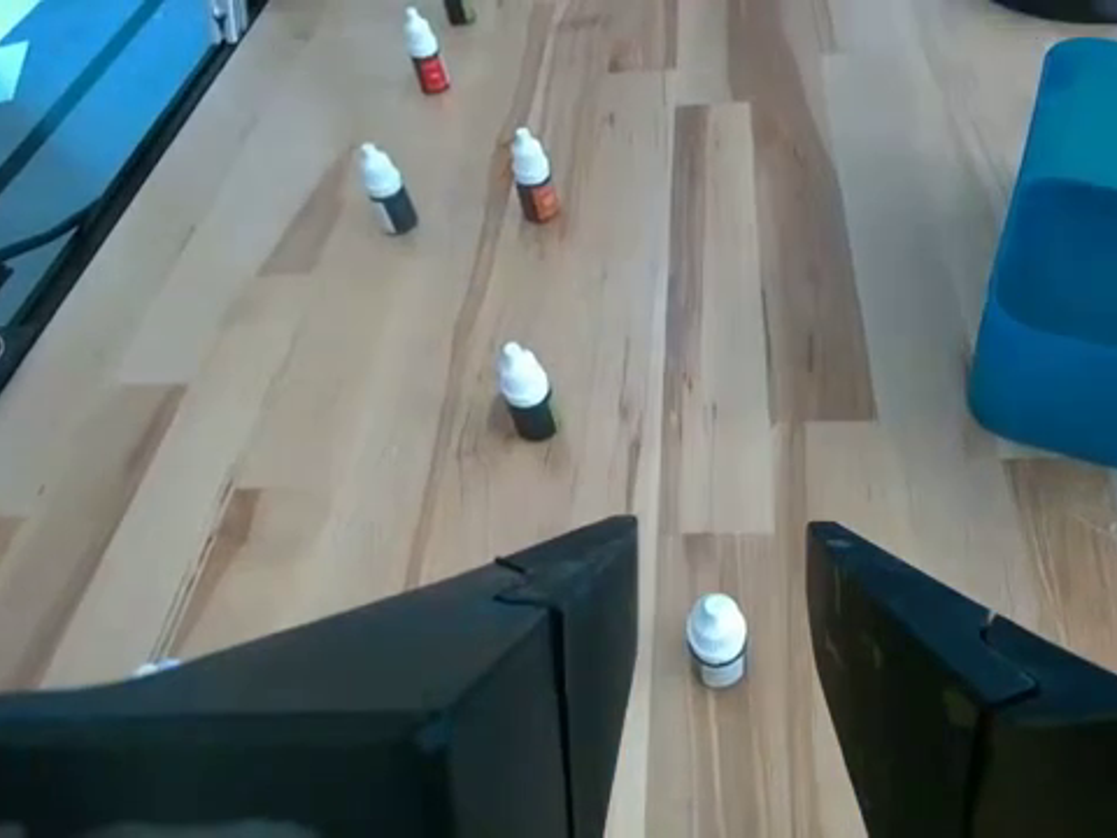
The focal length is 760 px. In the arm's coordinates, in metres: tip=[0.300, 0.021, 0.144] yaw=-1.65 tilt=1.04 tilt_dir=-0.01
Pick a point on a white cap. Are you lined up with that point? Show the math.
White cap: at (522, 375)
Going straight down, the gripper lands at: (752, 796)
Offset right in the picture ≈ -0.074 m
Offset up in the picture ≈ 0.138 m
Picture right, in the arm's axes = (cos(yaw), sin(yaw)) = (cos(-1.65), sin(-1.65)) = (-0.079, -0.997)
Picture up, in the arm's axes = (-sin(yaw), cos(yaw)) = (0.997, -0.079)
Move = offset right · picture right + offset up · picture up = -0.074 · (-0.079, -0.997) + 0.138 · (0.997, -0.079) = (0.143, 0.063) m
Goal = tip + move = (0.300, 0.021) + (0.143, 0.063) = (0.443, 0.084) m
Length of the move = √(0.143² + 0.063²) = 0.156 m
Lined up (within 0.02 m)? 0.156 ≥ 0.02, so no
